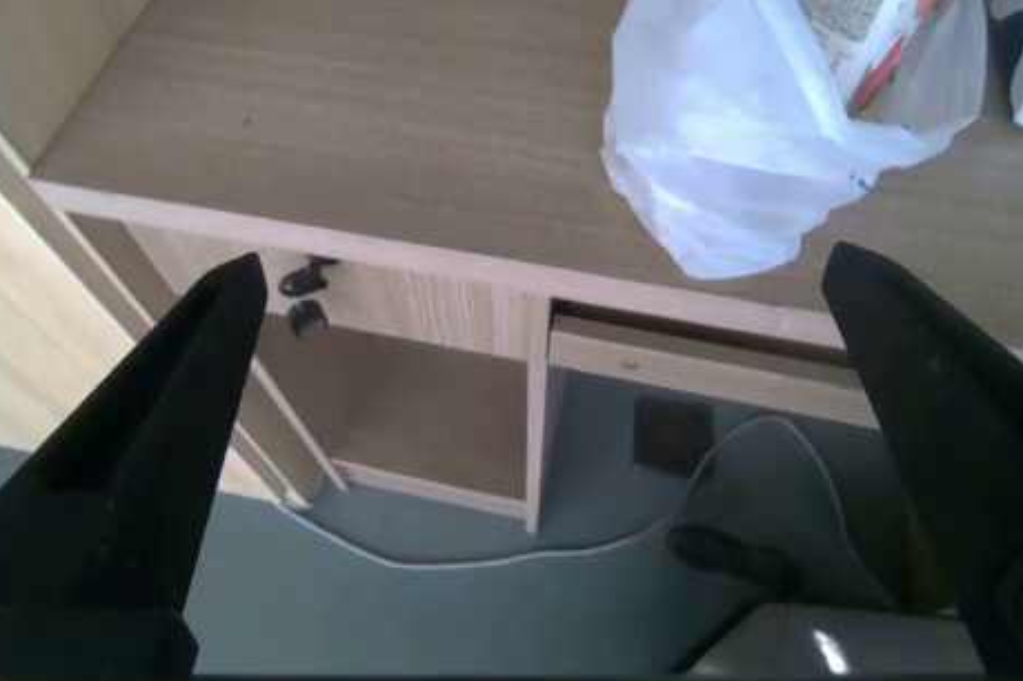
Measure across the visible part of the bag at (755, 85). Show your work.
Physical size ≈ 17.1 cm
Endpoints: (614, 73), (979, 106)
Size in pixels = sqrt((979 - 614)^2 + (106 - 73)^2) = 366 px
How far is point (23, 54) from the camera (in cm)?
42.5
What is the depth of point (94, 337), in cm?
60.3
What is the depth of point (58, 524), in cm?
7.6
